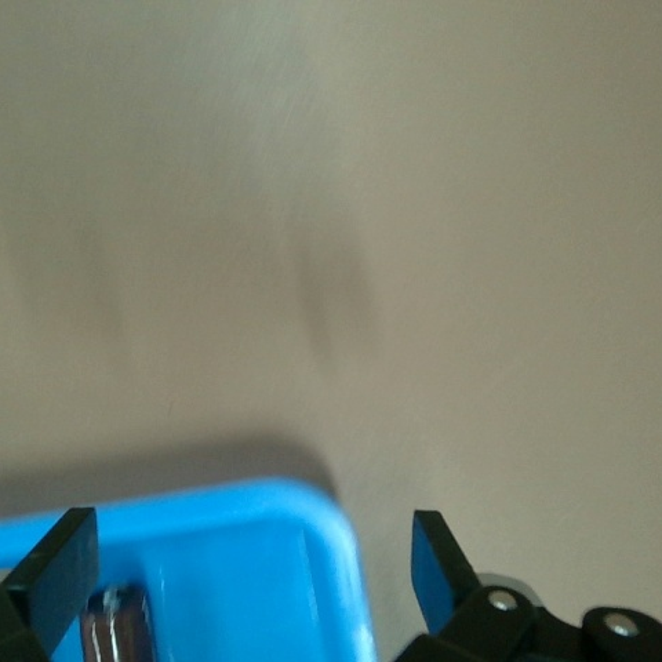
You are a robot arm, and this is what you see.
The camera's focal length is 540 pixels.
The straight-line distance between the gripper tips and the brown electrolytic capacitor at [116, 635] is 4.2 inches.
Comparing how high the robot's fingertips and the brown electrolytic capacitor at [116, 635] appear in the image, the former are higher.
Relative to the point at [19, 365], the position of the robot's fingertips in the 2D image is lower.
